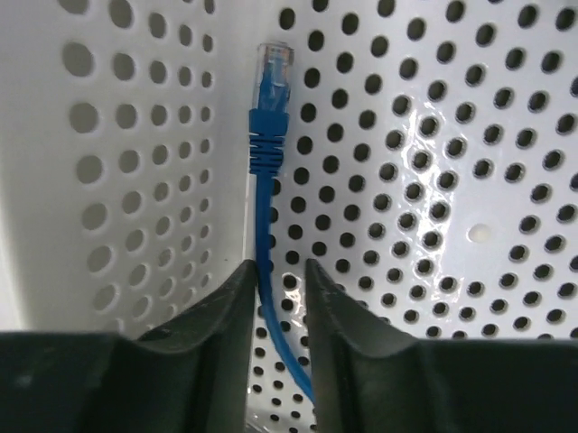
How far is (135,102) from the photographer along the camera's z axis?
0.091 meters

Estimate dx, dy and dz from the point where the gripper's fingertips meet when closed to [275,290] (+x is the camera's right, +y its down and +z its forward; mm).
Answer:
(-2, 12, 10)

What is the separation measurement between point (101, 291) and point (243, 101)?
8.1 cm

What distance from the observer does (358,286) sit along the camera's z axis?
15.0cm

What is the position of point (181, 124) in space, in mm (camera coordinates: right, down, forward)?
(-34, -30, 112)

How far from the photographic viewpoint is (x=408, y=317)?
6.03 inches

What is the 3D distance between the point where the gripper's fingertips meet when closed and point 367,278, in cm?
3.7

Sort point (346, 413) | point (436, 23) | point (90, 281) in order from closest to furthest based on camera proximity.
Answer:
point (346, 413)
point (90, 281)
point (436, 23)

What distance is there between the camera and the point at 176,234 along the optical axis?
0.402 feet

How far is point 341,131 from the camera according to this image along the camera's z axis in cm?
13.0

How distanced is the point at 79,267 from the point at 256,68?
0.279 ft

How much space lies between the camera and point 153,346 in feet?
0.210

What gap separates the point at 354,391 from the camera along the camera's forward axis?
0.171 feet

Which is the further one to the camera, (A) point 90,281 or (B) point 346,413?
(A) point 90,281

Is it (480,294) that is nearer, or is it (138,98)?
(138,98)

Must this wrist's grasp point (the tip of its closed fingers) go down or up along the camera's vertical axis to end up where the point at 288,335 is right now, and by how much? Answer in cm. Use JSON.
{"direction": "down", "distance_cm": 3.4}

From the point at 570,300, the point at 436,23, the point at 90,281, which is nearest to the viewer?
the point at 90,281

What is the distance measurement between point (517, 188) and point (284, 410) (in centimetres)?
15.1

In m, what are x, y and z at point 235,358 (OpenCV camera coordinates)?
(-0.013, 0.033, 0.083)

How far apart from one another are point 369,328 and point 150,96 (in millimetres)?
82

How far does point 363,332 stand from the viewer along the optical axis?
0.077 m

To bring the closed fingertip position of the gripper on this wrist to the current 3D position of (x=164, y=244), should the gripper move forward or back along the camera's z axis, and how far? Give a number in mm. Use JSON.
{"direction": "back", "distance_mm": 32}

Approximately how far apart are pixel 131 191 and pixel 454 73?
0.351 ft

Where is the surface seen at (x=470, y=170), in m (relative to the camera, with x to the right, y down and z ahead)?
(0.065, -0.017, 0.125)

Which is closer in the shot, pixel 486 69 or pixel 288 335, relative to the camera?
pixel 486 69

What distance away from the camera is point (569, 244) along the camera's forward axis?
5.02 inches

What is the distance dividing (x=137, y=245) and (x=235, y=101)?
0.205ft
